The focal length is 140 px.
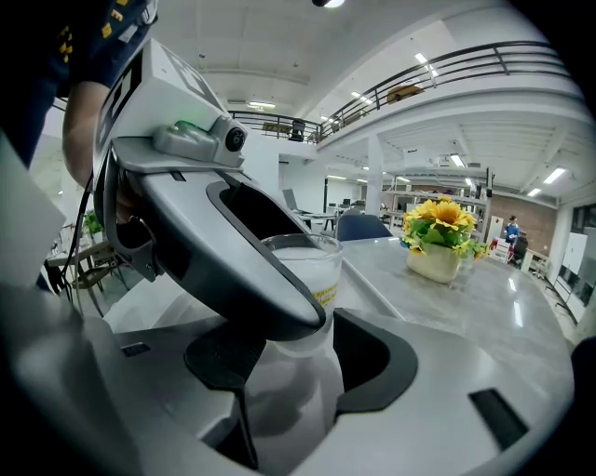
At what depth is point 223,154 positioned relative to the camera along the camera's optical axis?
10.6 centimetres

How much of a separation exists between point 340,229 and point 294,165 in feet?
15.829

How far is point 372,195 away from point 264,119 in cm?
375.7

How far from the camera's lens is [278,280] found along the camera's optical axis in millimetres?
66

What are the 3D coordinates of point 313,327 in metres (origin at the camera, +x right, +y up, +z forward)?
(0.007, -0.044, 0.063)

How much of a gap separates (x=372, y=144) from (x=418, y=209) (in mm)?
3094

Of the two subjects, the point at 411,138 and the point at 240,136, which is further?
the point at 411,138

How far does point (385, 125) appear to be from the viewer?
2014mm

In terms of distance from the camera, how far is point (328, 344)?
0.121m

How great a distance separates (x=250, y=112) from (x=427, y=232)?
4929mm

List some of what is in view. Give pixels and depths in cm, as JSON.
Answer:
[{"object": "cup", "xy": [312, 271], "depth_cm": 8.4}]

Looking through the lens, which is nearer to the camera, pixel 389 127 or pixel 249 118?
pixel 389 127

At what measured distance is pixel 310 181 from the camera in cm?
498.6

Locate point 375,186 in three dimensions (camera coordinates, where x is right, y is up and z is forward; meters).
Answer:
(1.571, 1.085, 2.563)

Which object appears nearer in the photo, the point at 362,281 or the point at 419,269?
the point at 362,281

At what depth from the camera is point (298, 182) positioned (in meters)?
4.885

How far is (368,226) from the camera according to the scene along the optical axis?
67.3 cm

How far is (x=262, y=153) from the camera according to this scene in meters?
2.464
